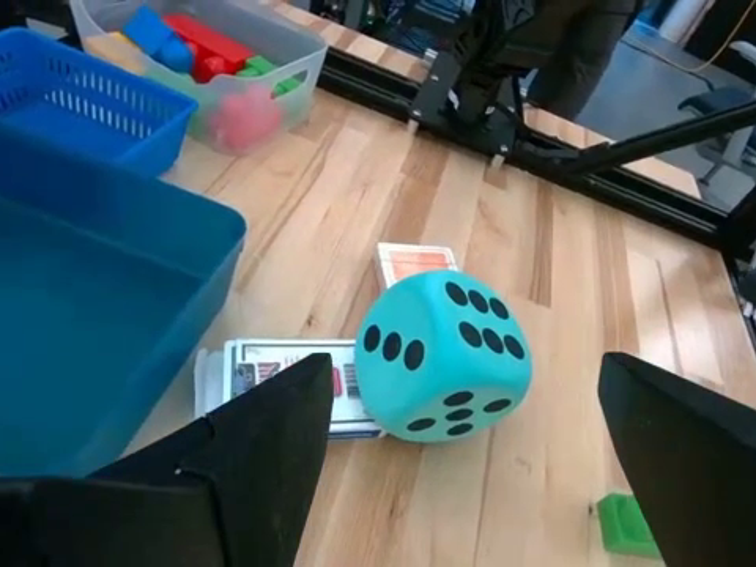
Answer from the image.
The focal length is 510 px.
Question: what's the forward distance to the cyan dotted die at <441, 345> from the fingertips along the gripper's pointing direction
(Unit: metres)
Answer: About 0.148 metres.

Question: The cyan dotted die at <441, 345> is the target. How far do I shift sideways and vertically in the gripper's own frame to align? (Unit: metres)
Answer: Left: 0.004 metres, then down: 0.066 metres.

